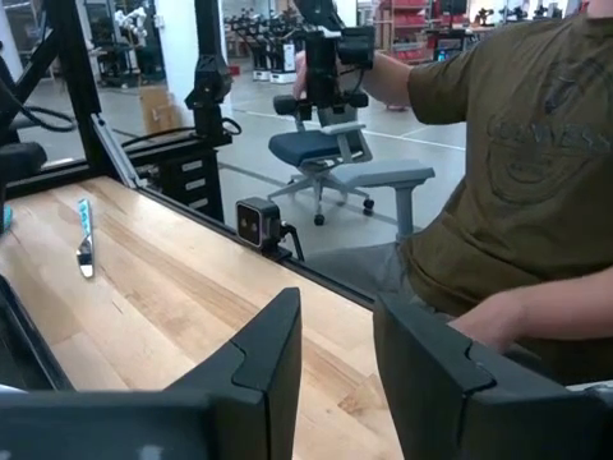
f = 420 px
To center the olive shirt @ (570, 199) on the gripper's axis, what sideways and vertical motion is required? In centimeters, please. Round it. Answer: right 28, down 6
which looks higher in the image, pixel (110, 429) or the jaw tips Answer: the jaw tips
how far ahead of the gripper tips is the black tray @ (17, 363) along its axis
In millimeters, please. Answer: 161
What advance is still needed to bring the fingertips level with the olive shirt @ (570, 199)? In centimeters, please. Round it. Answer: 33
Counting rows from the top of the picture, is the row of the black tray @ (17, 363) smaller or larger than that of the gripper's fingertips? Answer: larger
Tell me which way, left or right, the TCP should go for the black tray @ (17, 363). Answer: left
